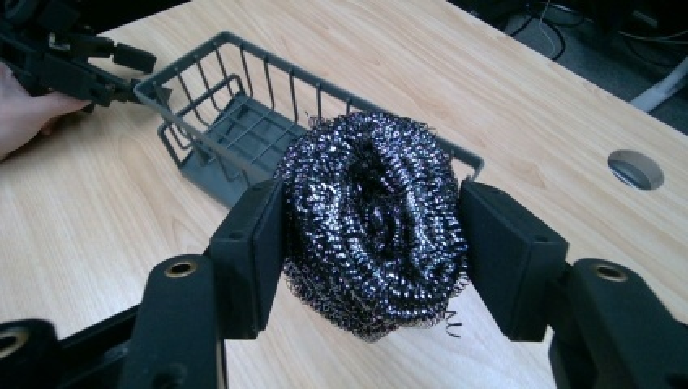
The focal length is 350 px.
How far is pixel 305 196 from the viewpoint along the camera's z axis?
93 millimetres

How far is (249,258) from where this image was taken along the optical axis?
0.232 feet

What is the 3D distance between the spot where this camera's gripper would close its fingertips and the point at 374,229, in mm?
18

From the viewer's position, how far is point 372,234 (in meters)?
0.094

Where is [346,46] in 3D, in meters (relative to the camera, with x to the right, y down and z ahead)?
(0.004, -0.186, 0.443)

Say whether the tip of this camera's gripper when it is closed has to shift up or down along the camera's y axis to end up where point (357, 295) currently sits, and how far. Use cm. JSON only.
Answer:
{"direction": "down", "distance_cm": 1.8}

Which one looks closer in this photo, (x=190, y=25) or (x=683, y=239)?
(x=683, y=239)

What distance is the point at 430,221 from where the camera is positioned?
0.092 m

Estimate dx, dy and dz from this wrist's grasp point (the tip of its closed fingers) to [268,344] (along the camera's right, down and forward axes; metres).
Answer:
(-0.062, 0.101, 0.139)

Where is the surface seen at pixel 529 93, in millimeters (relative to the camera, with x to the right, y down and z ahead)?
(213, -116, 401)

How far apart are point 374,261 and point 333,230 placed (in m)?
0.013

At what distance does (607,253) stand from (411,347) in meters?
0.189

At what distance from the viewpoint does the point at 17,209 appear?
1.019ft

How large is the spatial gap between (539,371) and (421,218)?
0.226 meters

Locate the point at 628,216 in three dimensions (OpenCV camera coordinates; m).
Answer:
(0.257, 0.020, 0.315)

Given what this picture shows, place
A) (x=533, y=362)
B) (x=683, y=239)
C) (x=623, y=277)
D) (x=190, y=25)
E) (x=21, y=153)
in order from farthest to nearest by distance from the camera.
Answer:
(x=190, y=25), (x=21, y=153), (x=683, y=239), (x=533, y=362), (x=623, y=277)

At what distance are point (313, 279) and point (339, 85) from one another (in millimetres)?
343

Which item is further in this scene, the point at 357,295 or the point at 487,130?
the point at 487,130

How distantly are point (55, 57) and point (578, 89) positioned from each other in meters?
0.525

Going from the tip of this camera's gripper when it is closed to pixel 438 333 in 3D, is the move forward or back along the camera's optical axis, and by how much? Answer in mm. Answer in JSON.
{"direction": "forward", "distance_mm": 145}

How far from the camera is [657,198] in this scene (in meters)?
0.326

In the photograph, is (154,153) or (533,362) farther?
(154,153)

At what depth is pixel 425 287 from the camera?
8.6 cm

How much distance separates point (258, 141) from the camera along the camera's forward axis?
1.047 ft

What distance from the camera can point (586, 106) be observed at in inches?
15.37

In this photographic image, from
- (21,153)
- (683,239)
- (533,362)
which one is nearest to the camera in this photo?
(533,362)
